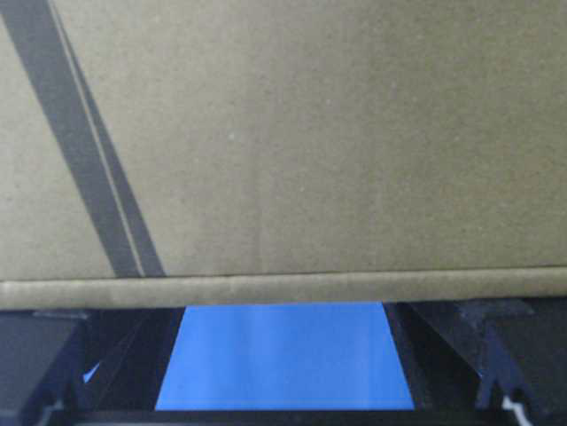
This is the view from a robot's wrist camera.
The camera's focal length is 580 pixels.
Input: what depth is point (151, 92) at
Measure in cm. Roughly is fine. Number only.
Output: 8
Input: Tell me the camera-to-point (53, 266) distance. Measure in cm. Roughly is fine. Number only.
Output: 9
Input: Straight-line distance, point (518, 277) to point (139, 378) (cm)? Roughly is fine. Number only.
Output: 8
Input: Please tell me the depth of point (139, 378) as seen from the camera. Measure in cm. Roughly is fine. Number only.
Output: 12
